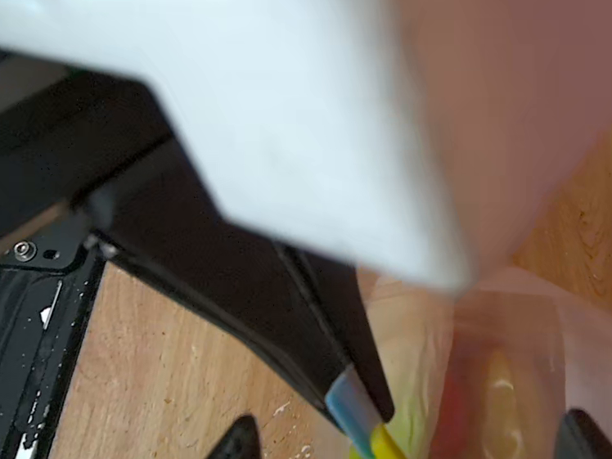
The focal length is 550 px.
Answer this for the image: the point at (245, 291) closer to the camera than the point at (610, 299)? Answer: Yes.
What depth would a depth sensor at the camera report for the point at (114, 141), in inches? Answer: About 3.6 inches.
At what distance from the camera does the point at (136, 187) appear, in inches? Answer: About 3.6 inches.
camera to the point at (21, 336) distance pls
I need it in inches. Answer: About 17.5 inches.
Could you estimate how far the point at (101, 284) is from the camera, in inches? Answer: About 17.8 inches.
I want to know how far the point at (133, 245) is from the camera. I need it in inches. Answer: About 3.7 inches.
